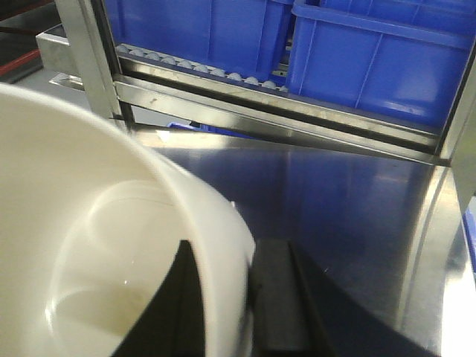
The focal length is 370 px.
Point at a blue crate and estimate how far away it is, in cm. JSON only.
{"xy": [385, 67], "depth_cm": 54.5}
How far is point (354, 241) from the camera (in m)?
0.425
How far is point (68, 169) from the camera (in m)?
0.145
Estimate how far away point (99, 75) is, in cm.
63.0
